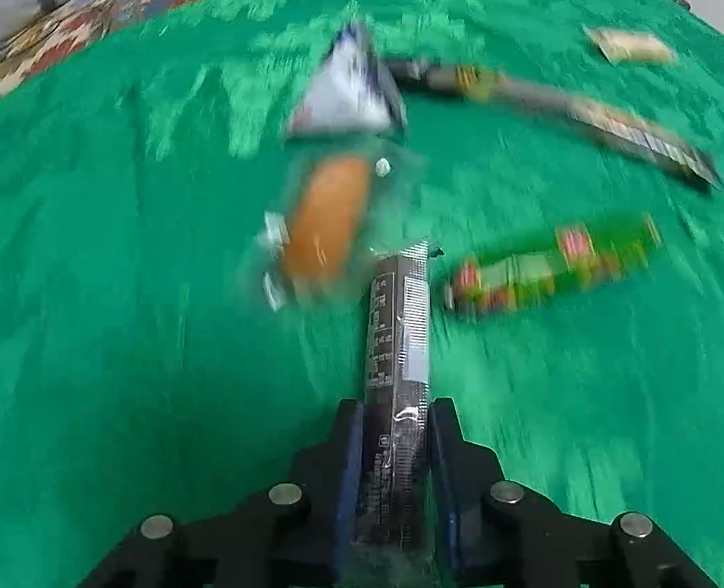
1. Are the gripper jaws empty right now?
No, they're holding a dark wrapped stick.
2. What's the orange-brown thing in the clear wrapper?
A wrapped, oblong snack-like item
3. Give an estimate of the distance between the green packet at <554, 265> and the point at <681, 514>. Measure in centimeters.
11.1 centimetres
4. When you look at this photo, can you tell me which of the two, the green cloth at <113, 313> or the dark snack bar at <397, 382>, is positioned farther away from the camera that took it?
The green cloth
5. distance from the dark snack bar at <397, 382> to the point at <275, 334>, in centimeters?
5.3 centimetres
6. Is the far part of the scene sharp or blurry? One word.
Blurry
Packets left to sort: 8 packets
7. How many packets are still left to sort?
There are 8 packets left to sort.
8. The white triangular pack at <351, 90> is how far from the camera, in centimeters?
17.8 centimetres
